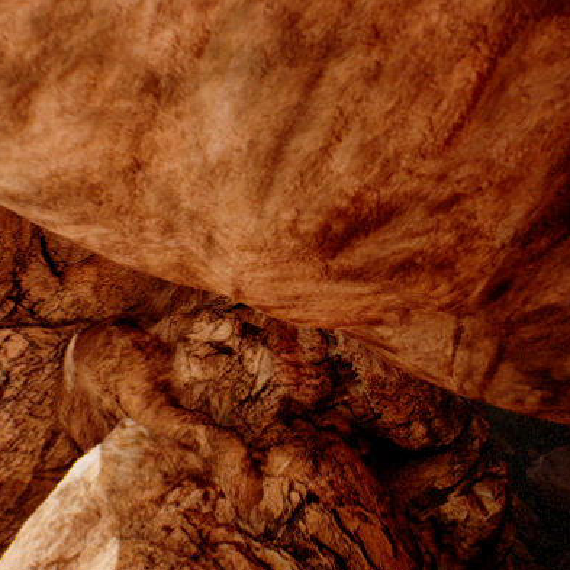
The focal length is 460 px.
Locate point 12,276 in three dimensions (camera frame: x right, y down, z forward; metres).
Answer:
(-9.59, -0.43, 17.98)

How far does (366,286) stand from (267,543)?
7.96 metres

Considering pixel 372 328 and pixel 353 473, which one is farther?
pixel 353 473

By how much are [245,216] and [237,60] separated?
175 cm

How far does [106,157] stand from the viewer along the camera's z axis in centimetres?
565

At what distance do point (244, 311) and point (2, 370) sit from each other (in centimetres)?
827

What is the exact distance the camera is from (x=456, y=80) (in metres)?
4.15

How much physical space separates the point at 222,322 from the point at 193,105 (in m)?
10.1

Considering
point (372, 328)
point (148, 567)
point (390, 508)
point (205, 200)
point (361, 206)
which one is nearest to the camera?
point (361, 206)

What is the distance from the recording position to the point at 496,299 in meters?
6.58

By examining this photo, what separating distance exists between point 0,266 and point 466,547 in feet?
59.7

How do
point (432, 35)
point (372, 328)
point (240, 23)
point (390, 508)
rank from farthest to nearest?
point (390, 508), point (372, 328), point (240, 23), point (432, 35)

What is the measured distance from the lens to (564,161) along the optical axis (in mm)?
4818

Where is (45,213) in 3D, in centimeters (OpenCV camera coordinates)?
(-319, -100, 668)

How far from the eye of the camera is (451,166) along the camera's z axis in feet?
15.6

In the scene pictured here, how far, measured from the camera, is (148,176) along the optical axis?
232 inches

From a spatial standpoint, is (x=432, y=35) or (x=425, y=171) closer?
(x=432, y=35)

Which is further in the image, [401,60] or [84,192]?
[84,192]

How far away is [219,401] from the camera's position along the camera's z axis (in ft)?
45.7

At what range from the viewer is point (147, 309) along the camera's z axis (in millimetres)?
16631

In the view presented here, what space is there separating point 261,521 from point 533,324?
847 cm

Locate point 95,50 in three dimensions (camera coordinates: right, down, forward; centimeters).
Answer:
(-193, -244, 485)

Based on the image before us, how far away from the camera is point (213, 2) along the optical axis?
4.39 metres
